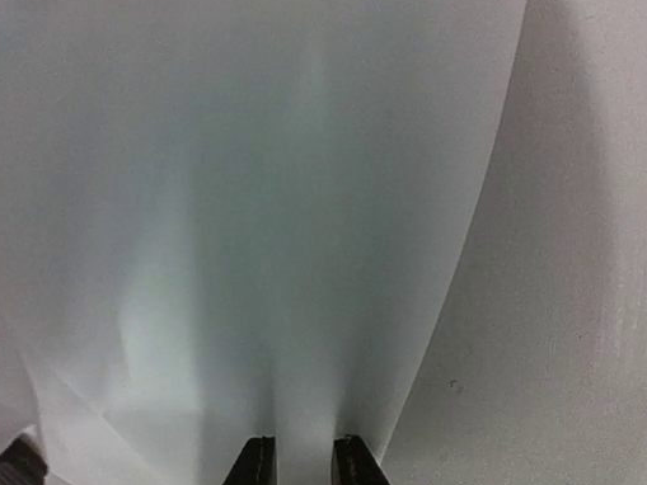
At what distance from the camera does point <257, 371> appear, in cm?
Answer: Around 10 centimeters.
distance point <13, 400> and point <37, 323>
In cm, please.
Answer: Around 5 centimeters.
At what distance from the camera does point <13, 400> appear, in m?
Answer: Approximately 0.15 meters.
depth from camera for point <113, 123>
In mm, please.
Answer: 111 millimeters.
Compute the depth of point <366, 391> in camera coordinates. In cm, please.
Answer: 9 centimeters from the camera.
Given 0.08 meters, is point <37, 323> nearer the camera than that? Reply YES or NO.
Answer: NO
